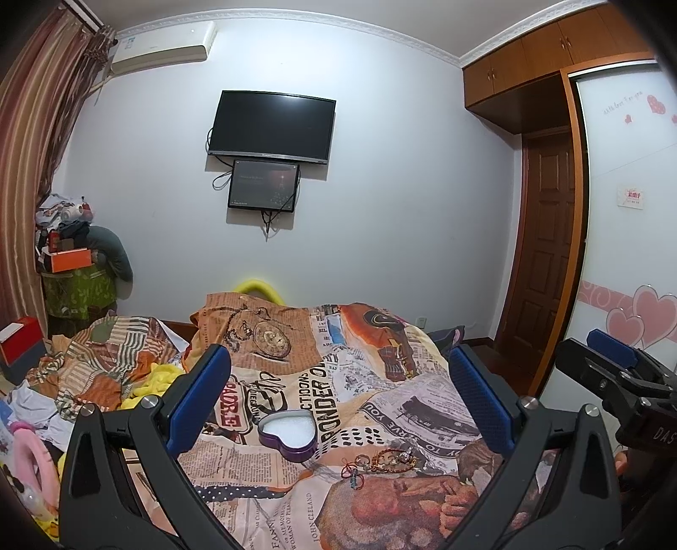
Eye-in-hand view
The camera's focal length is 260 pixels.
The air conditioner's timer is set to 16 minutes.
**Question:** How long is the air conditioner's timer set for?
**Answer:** The air conditioner's timer is set for 16 minutes.

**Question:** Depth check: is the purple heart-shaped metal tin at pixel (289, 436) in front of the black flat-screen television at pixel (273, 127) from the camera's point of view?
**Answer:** yes

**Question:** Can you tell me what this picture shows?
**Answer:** It shows a cluttered bedroom with a bed under a printed cover, screens on the wall and gripper jaws in the foreground.

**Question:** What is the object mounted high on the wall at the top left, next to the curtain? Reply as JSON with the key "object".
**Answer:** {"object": "air conditioner"}

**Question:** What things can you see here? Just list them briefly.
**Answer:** Bed, two screens, air conditioner, curtains, heart-shaped tin, jewelry, door, cabinets

